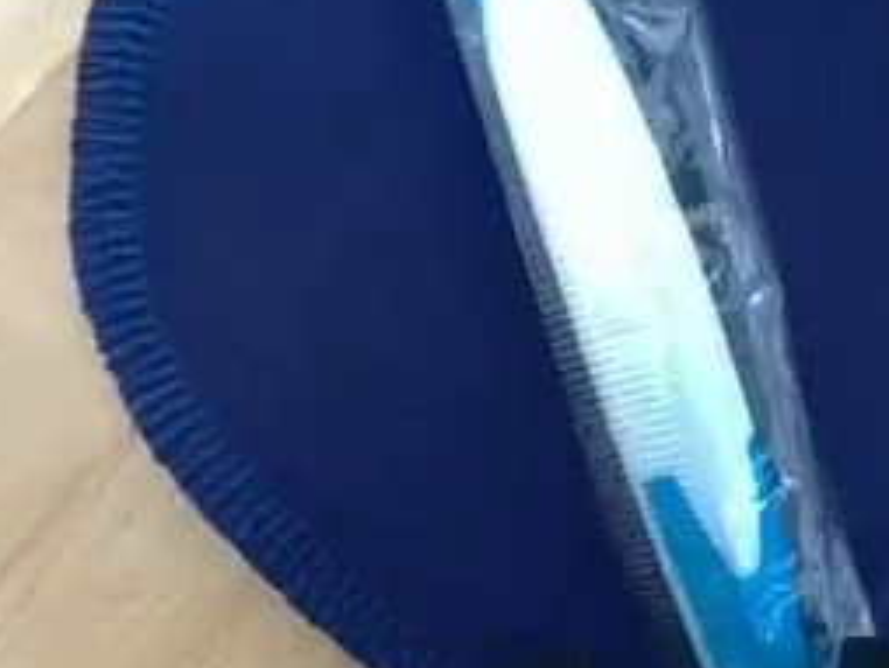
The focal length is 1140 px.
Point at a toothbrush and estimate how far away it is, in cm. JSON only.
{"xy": [645, 327], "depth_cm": 10.5}
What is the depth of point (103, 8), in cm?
10.3
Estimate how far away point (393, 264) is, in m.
0.108
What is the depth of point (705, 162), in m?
0.108
